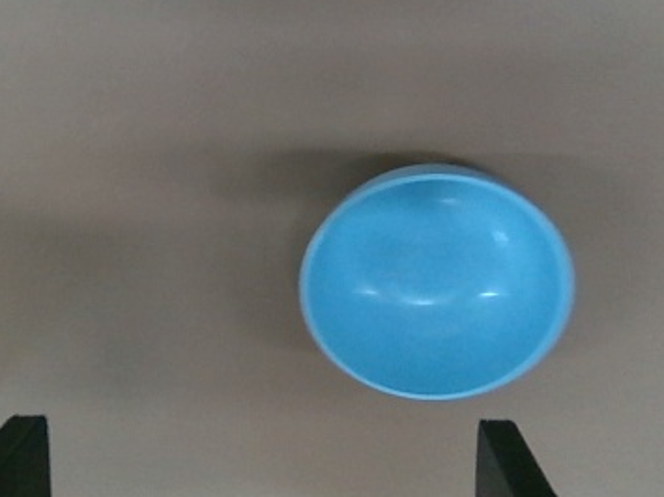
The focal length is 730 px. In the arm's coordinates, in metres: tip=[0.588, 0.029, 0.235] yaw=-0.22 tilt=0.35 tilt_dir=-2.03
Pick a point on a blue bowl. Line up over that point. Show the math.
Blue bowl: pixel (438, 284)
Where the gripper would land: (329, 89)
Error right in the image ≈ 0.062 m
Error up in the image ≈ -0.112 m
Image right, in the arm's axes = (cos(yaw), sin(yaw)) = (cos(-0.22), sin(-0.22)) = (0.976, -0.218)
Image up, in the arm's axes = (-sin(yaw), cos(yaw)) = (0.218, 0.976)
Move = error right × image right + error up × image up = 0.062 × (0.976, -0.218) + (-0.112) × (0.218, 0.976) = (0.036, -0.123) m
New position = tip + move = (0.588, 0.029) + (0.036, -0.123) = (0.624, -0.094) m
Length of the move = √(0.036² + (-0.123)²) = 0.128 m
Lined up before moving (within 0.02 m)? 0.128 ≥ 0.02, so no
